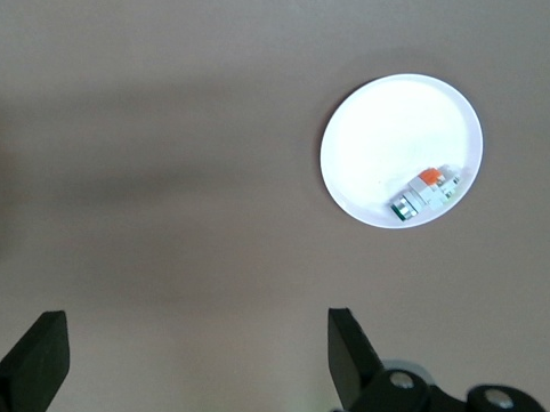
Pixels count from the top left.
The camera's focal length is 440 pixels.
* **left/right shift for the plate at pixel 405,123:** right: 22.1 cm
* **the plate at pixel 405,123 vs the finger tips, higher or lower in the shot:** higher
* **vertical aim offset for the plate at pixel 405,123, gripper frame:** up: 5.7 cm
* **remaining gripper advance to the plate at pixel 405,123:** 35.4 cm
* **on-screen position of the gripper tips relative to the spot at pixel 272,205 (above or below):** below
